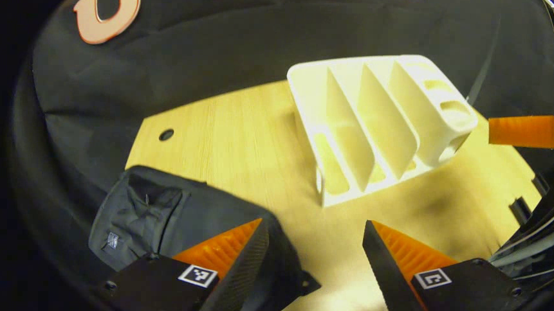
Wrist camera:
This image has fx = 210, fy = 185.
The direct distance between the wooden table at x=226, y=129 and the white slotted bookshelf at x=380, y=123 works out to 39.2 cm.
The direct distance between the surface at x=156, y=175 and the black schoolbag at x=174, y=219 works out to 13.5 cm.
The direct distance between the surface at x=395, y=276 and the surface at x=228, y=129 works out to 53.6 cm.
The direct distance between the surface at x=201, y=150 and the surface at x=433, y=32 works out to 92.6 cm.
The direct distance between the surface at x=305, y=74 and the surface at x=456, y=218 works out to 47.4 cm.
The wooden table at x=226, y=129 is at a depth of 55.0 cm.
